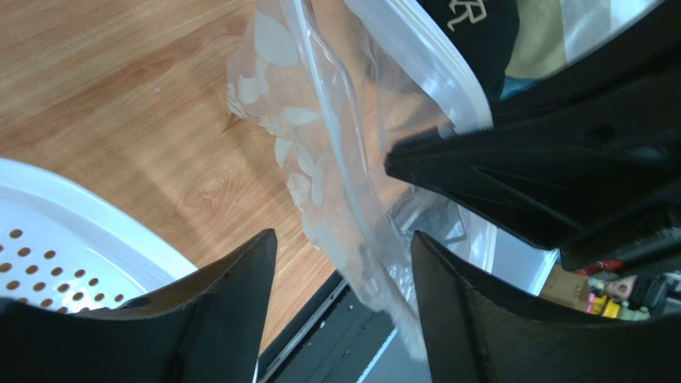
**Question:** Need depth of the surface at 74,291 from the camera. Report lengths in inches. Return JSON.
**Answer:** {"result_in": 9.0}

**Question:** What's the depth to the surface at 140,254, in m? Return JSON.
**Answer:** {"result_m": 0.177}

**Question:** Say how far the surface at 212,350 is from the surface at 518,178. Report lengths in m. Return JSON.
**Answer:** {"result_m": 0.123}

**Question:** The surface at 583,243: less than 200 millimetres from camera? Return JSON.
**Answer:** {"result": true}

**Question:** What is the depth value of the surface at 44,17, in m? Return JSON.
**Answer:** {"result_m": 0.202}

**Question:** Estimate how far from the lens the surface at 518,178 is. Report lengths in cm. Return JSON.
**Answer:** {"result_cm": 13.7}

